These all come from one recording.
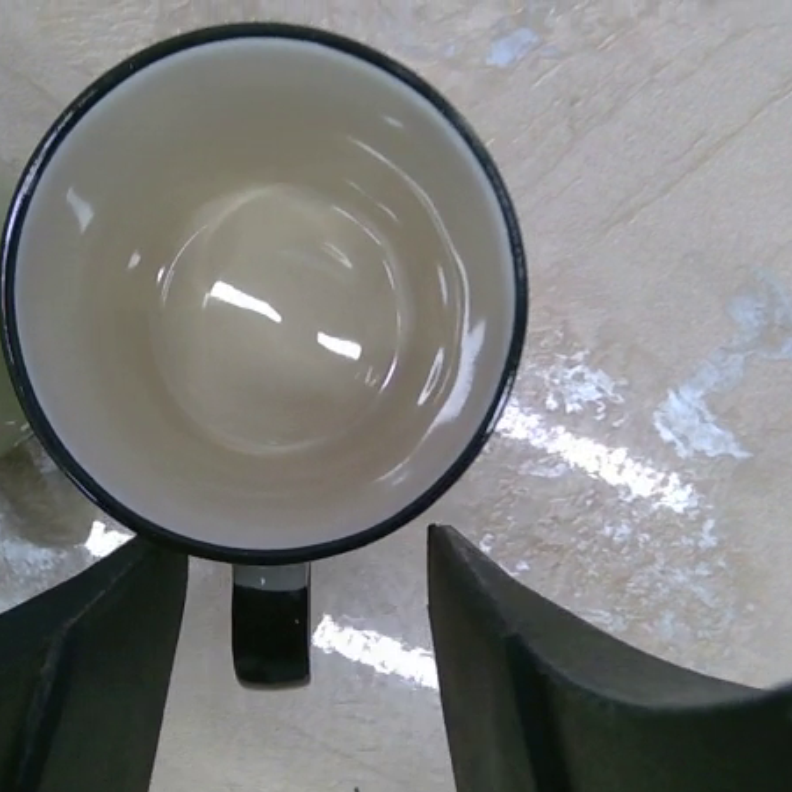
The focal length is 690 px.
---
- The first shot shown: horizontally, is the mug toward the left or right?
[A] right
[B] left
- B
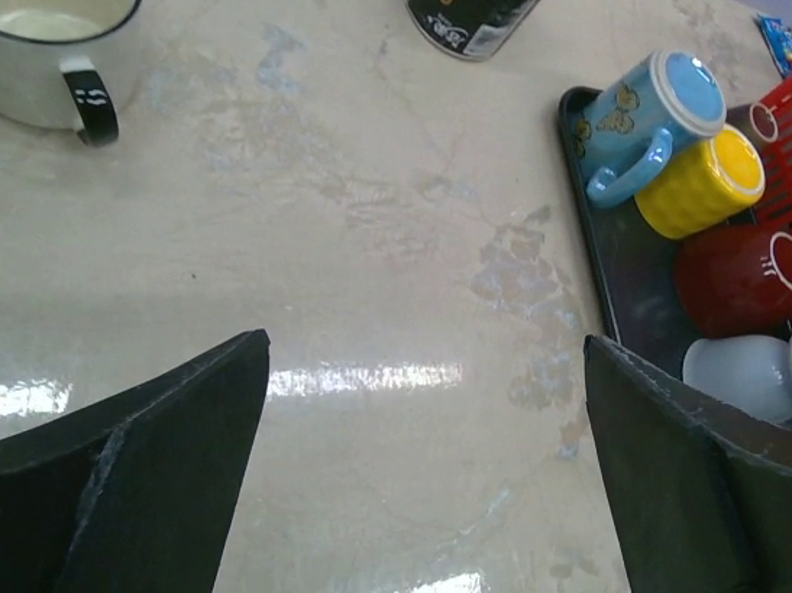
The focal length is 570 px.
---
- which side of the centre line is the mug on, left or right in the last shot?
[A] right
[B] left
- A
